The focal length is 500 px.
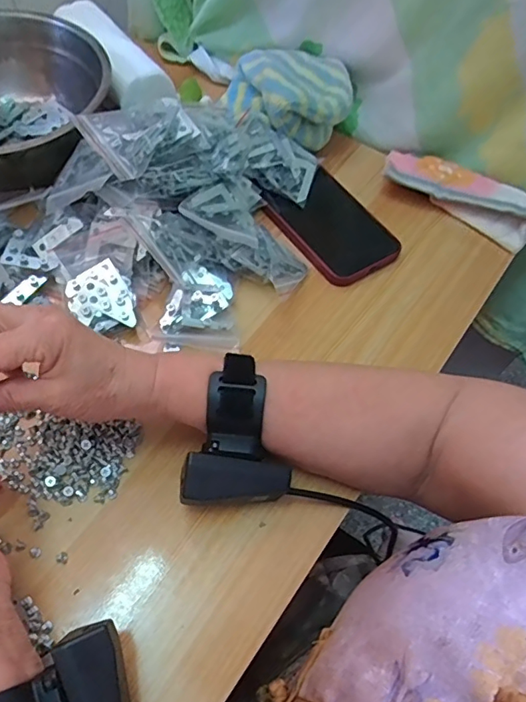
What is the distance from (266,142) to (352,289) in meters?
0.17

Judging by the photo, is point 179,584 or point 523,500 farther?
point 179,584

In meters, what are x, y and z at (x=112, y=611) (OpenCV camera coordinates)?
(-0.095, 0.165, 0.282)

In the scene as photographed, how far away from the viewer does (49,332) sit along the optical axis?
0.27 meters

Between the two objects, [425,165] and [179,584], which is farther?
[425,165]

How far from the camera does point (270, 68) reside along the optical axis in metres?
0.53

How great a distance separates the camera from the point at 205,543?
312 millimetres

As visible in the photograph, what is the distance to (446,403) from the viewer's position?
1.055ft

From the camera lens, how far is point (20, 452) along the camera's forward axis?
0.34 m

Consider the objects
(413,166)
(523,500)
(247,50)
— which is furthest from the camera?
(247,50)

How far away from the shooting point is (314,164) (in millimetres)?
508

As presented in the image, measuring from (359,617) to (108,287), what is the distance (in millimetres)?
312

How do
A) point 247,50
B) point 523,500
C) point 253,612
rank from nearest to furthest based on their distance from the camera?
point 523,500
point 253,612
point 247,50

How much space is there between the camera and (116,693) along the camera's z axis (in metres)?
0.22

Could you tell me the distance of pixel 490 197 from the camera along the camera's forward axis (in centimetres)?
50.8

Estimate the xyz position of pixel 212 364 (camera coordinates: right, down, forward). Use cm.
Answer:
(-3.4, 1.1, 31.9)

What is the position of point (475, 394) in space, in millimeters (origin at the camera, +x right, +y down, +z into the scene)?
(127, 30, 318)

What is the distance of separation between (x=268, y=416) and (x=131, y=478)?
0.11m

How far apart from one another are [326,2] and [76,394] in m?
0.47

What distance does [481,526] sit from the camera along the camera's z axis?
0.22 meters

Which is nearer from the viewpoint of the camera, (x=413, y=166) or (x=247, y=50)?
(x=413, y=166)

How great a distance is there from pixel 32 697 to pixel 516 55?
576 mm

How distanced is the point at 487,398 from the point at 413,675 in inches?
7.01
